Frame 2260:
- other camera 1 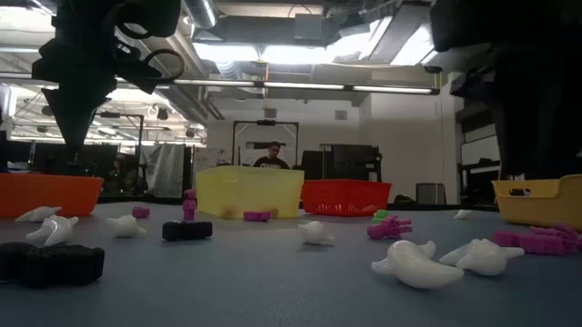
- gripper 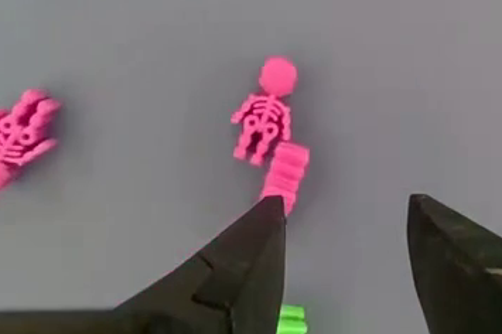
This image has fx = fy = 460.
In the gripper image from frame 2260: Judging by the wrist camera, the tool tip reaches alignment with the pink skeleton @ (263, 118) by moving up.
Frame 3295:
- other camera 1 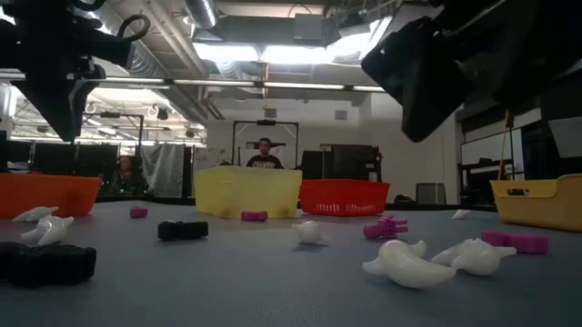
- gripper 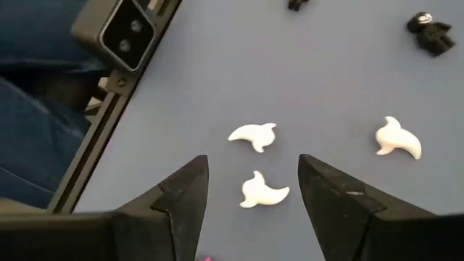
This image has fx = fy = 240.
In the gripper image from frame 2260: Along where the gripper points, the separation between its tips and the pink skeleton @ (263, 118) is 43 mm.
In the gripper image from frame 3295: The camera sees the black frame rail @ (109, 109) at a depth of 199 mm.
